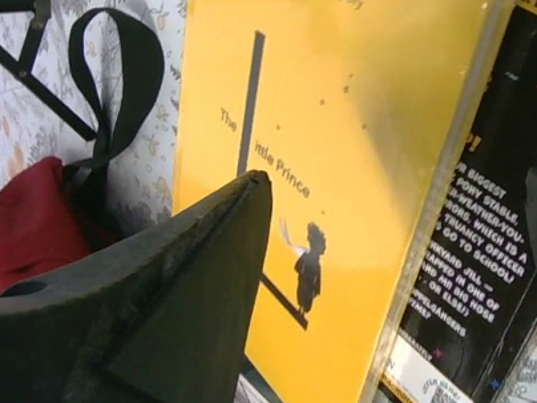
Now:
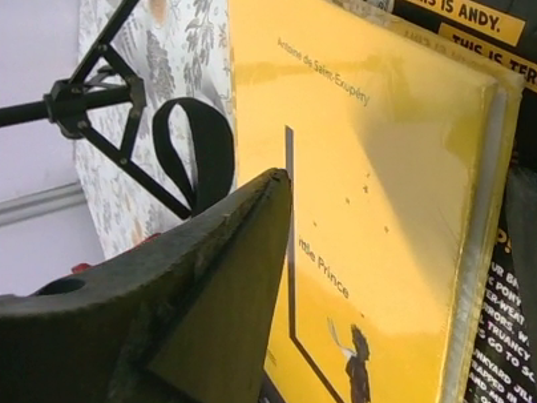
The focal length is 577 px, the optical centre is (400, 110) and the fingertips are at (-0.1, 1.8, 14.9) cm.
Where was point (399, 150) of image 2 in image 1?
[388, 53]
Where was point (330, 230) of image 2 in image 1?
[296, 132]
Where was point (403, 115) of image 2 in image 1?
[396, 20]
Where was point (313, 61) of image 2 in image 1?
out of view
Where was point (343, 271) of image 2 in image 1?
[306, 172]
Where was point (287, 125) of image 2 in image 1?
[258, 30]
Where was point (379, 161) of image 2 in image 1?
[365, 62]
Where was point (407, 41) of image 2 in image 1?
out of view
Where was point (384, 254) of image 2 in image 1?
[356, 152]
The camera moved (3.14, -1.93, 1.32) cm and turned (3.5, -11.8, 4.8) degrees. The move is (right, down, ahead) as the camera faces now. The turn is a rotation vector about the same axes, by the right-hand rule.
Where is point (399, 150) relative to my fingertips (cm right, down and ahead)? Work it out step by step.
In image 1: (388, 53)
Lens distortion: small
Corrected for the turn = (388, 53) rotated by (-3.5, 11.8, -4.8) degrees = (504, 84)
Shift in x = 504 - 399 = 105 px
Pixels from centre = 504 - 400 = 104 px
Depth = (focal length * move right - pixels from centre * move ahead) / shift = (577 * 3.14 - 104 * 1.32) / 105 = (1811.78 - 137.28) / 105 = 1674.5 / 105 = 15.9 cm
Right of the camera = (x - centre x) * depth / focal length = (399 - 400) * 15.9 / 577 = 0.0 cm
Down from the camera = (y - centre y) * depth / focal length = (150 - 110) * 15.9 / 577 = 1.1 cm
From the fingertips = (right, down, depth) - fingertips = (0.0, 1.1, 15.9) - (-0.1, 1.8, 14.9) = (0.1, -0.7, 1.0) cm
Is that point where the fingertips would close? maybe
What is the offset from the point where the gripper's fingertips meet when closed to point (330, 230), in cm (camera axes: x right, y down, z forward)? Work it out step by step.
In image 1: (296, 132)
Lens distortion: small
Corrected for the turn = (296, 132) rotated by (-3.5, 11.8, -4.8) degrees = (419, 171)
Shift in x = 419 - 330 = 89 px
Pixels from centre = 419 - 400 = 19 px
Depth = (focal length * move right - pixels from centre * move ahead) / shift = (577 * 3.14 - 19 * 1.32) / 89 = (1811.78 - 25.08) / 89 = 1786.7 / 89 = 20.1 cm
Right of the camera = (x - centre x) * depth / focal length = (330 - 400) * 20.1 / 577 = -2.4 cm
Down from the camera = (y - centre y) * depth / focal length = (230 - 110) * 20.1 / 577 = 4.2 cm
From the fingertips = (right, down, depth) - fingertips = (-2.4, 4.2, 20.1) - (-0.1, 1.8, 14.9) = (-2.3, 2.4, 5.2) cm
Is that point where the fingertips would close? no
